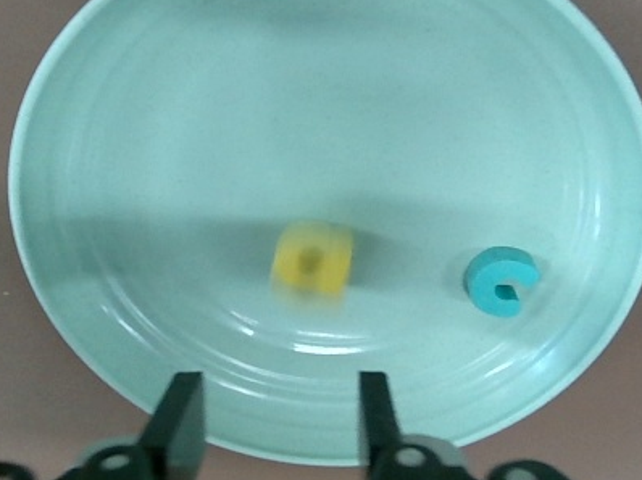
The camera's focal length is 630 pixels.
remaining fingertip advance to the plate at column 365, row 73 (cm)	3
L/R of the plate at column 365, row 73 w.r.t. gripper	right
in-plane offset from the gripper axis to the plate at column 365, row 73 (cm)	right 2, then up 9
